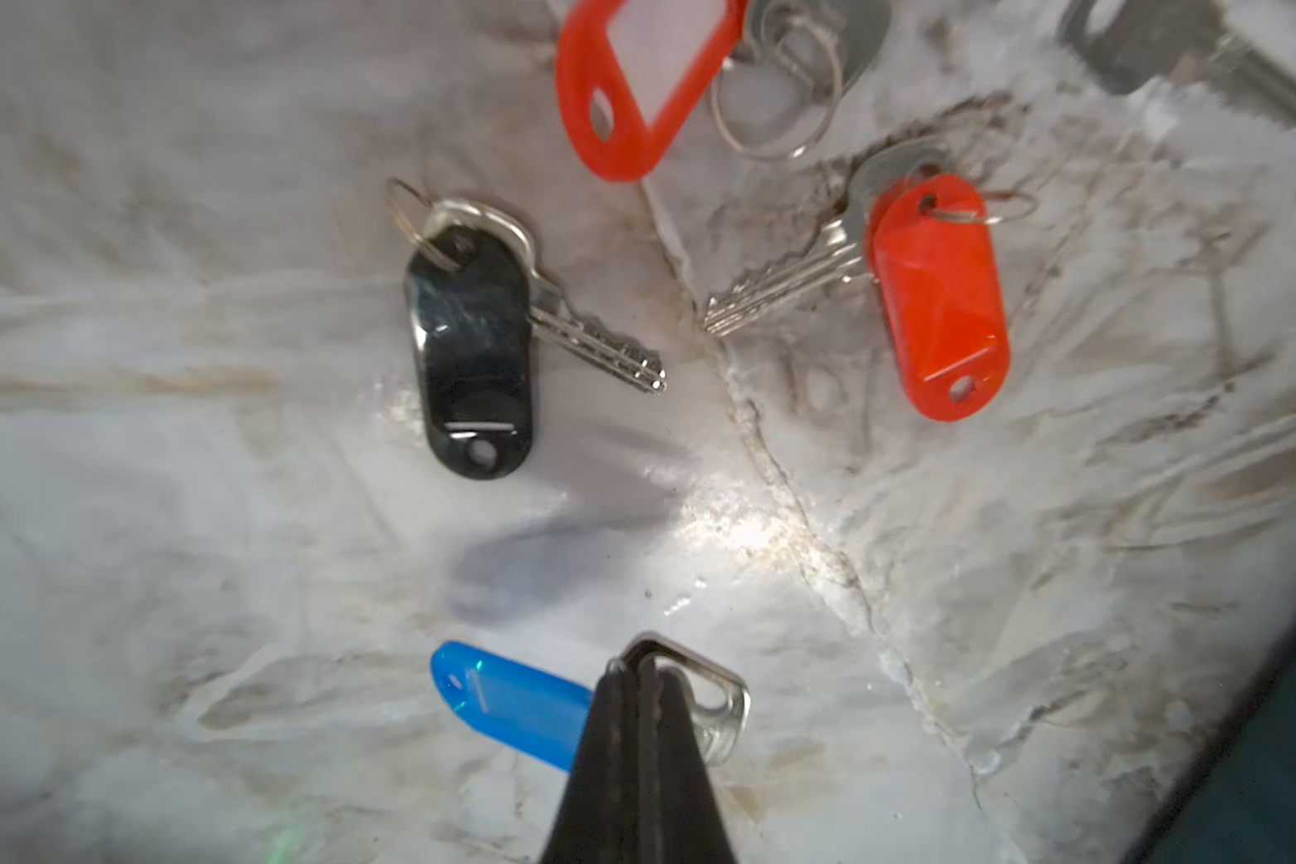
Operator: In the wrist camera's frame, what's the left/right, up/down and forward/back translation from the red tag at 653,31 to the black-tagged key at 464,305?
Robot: Left 3.5 cm, down 3.2 cm and forward 2.8 cm
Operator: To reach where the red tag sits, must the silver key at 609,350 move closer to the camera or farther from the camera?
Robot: Closer
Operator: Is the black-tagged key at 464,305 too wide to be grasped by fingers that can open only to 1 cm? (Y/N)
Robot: Y
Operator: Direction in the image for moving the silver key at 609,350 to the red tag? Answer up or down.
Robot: Up
